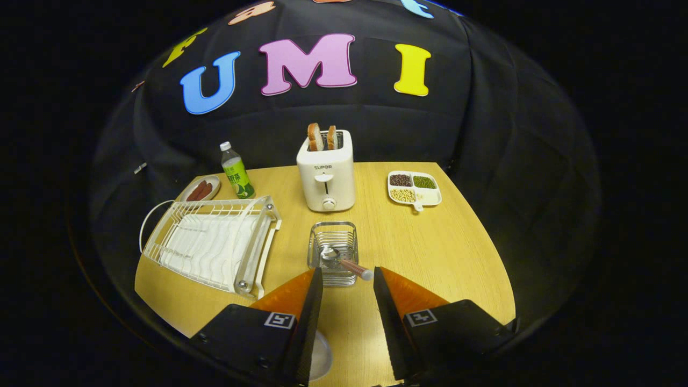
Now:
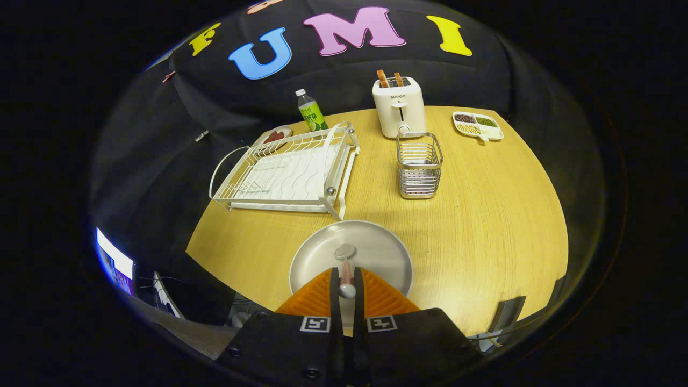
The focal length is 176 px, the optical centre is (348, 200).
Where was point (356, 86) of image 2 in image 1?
[293, 135]
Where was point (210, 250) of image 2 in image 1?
[153, 299]
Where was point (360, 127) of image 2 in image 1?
[286, 193]
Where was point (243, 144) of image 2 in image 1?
[178, 184]
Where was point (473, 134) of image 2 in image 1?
[406, 202]
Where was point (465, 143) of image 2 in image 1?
[396, 214]
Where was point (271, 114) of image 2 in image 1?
[204, 156]
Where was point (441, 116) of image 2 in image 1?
[375, 178]
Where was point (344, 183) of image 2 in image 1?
[261, 265]
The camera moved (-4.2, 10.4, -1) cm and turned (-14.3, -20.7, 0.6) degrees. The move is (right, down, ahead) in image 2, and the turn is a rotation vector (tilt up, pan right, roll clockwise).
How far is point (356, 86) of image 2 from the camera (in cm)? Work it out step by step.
Same point in image 1: (293, 135)
Lens distortion: too large to triangulate
Estimated depth: about 58.2 cm
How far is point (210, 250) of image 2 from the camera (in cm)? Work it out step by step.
Same point in image 1: (153, 299)
Lens distortion: too large to triangulate
Estimated depth: about 38.9 cm
